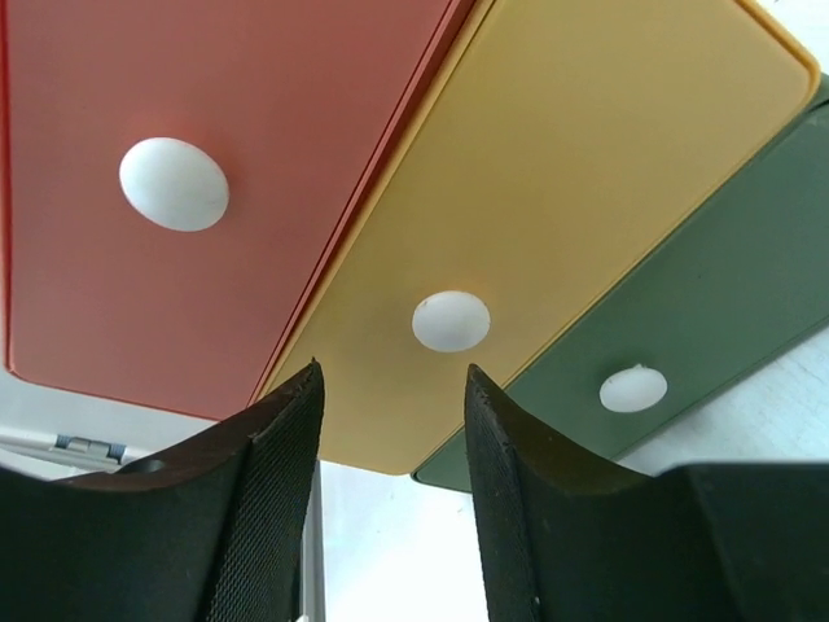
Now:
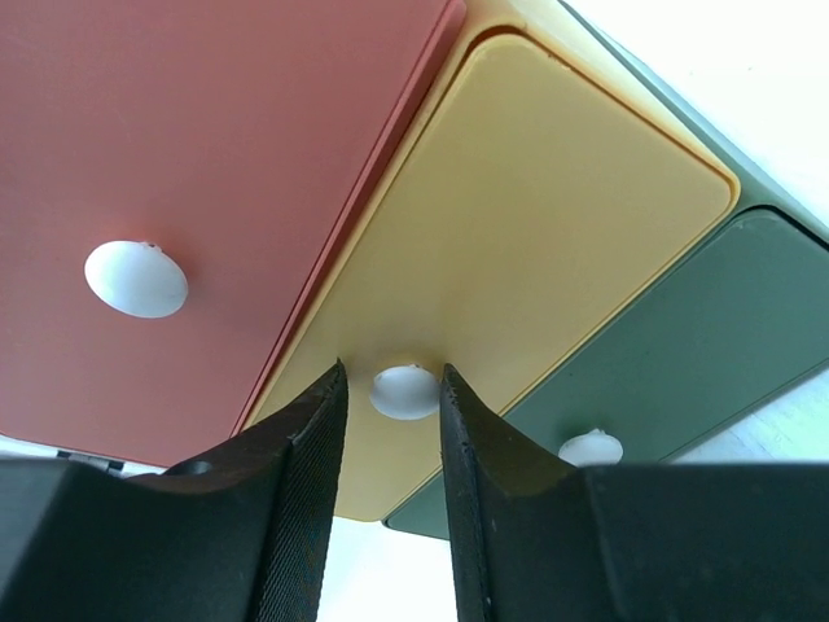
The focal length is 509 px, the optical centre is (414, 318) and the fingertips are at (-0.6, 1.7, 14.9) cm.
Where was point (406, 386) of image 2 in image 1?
[453, 313]
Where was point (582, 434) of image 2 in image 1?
[624, 369]
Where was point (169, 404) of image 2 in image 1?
[201, 338]
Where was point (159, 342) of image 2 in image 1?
[196, 263]
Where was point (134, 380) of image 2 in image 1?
[165, 308]
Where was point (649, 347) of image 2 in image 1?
[700, 270]
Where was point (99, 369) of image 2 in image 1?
[129, 297]
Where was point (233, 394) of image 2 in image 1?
[268, 328]
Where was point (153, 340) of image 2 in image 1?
[189, 259]
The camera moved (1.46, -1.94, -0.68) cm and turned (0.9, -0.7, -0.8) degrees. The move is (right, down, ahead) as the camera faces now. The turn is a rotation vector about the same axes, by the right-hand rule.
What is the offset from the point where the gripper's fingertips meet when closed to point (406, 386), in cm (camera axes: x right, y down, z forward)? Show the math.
Match in image 1: (453, 313)
Lens distortion: small
With the camera's turn undone = (453, 313) rotated by (-0.9, 0.7, 0.8) degrees = (459, 322)
Disparity in y = 322 - 386 = -64 px
Pixels from centre = 322 - 318 = 4 px
Depth = (focal length × move down - pixels from centre × move ahead) / disparity = (509 × (-1.94) - 4 × (-0.68)) / (-64) = (-987.46 - (-2.72)) / (-64) = -984.74 / (-64) = 15.4 cm
Right of the camera = (x - centre x) × depth / focal length = (406 - 414) × 15.4 / 509 = -0.2 cm
Down from the camera = (y - centre y) × depth / focal length = (386 - 318) × 15.4 / 509 = 2.1 cm
From the fingertips = (right, down, depth) - fingertips = (-0.2, 2.1, 15.4) - (-0.6, 1.7, 14.9) = (0.4, 0.4, 0.5) cm
If I closed now, would that point be between the fingertips? yes
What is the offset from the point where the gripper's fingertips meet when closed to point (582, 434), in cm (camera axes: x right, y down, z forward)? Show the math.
Match in image 1: (624, 369)
Lens distortion: small
With the camera's turn undone = (624, 369) rotated by (-0.9, 0.7, 0.8) degrees = (631, 380)
Disparity in y = 380 - 434 = -54 px
Pixels from centre = 380 - 318 = 62 px
Depth = (focal length × move down - pixels from centre × move ahead) / disparity = (509 × (-1.94) - 62 × (-0.68)) / (-54) = (-987.46 - (-42.16)) / (-54) = -945.3 / (-54) = 17.5 cm
Right of the camera = (x - centre x) × depth / focal length = (582 - 414) × 17.5 / 509 = 5.8 cm
Down from the camera = (y - centre y) × depth / focal length = (434 - 318) × 17.5 / 509 = 4.0 cm
From the fingertips = (right, down, depth) - fingertips = (5.8, 4.0, 17.5) - (-0.6, 1.7, 14.9) = (6.4, 2.3, 2.6) cm
If I closed now, would that point be between the fingertips? no
